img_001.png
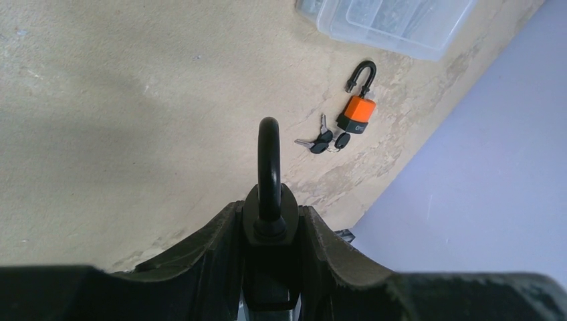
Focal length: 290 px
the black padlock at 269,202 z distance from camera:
106 millimeters
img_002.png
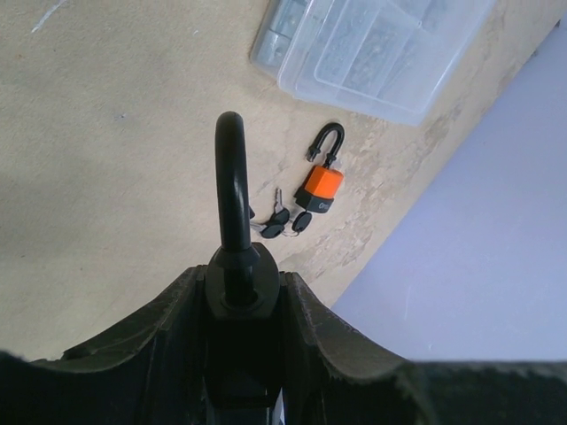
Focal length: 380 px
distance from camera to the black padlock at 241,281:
108 millimeters
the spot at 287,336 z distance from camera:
82 millimeters
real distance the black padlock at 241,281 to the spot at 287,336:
30 millimeters
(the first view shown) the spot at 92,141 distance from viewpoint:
192 millimeters
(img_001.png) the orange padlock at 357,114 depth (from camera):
345 millimeters
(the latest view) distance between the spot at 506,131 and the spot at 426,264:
275 millimeters
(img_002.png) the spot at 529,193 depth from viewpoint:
658 millimeters
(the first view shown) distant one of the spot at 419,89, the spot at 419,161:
The spot at 419,161
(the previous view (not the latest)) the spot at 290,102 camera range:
288 millimeters
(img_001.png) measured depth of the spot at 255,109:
264 millimeters
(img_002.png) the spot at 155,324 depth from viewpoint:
83 millimeters
